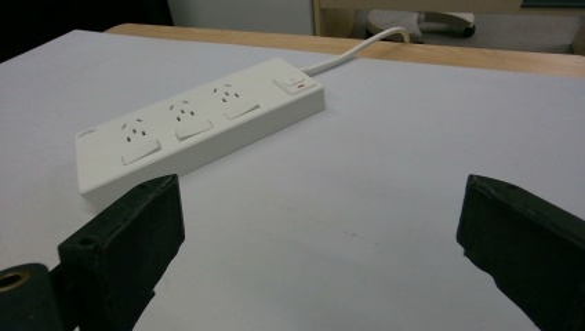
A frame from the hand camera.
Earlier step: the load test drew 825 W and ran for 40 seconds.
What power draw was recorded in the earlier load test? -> The load test drew 825 W.
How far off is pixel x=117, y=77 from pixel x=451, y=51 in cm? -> Approx. 43.2 cm.
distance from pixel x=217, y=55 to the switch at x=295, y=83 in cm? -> Approx. 18.2 cm.
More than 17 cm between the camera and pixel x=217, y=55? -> Yes.
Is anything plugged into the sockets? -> No, the sockets are all empty.
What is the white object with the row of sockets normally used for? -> Powering several electrical devices
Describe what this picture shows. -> A white power strip with rocker switches lies on a pale tabletop, with two dark gripper fingers in the foreground.
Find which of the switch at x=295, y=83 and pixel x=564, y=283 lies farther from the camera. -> The switch at x=295, y=83.
